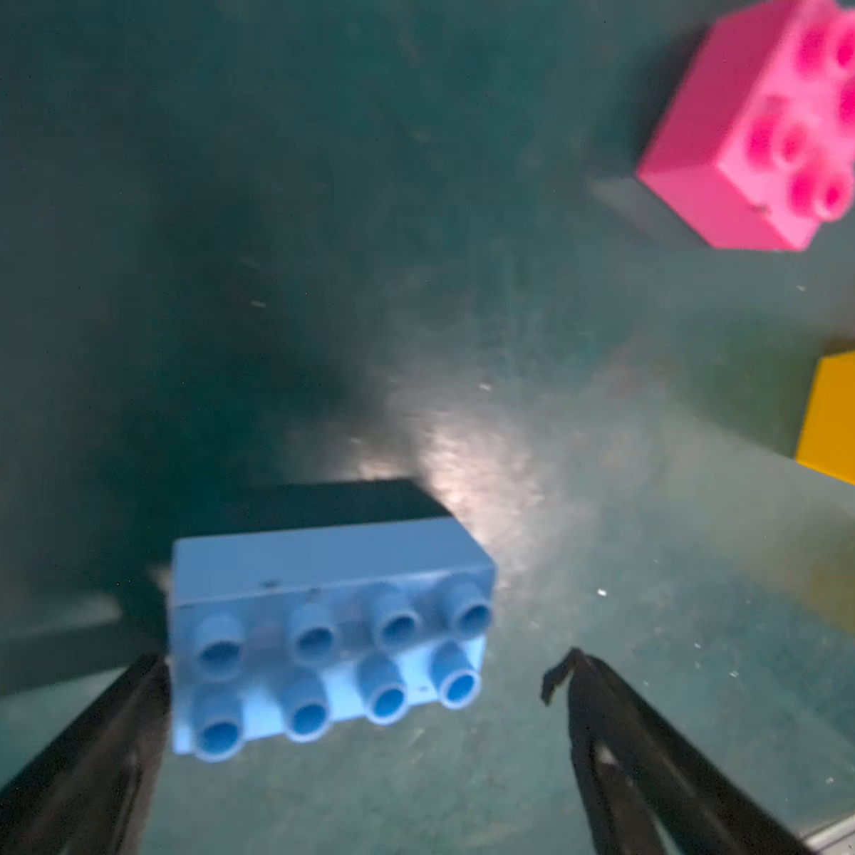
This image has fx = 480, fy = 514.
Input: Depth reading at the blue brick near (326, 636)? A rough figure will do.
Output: 3 in
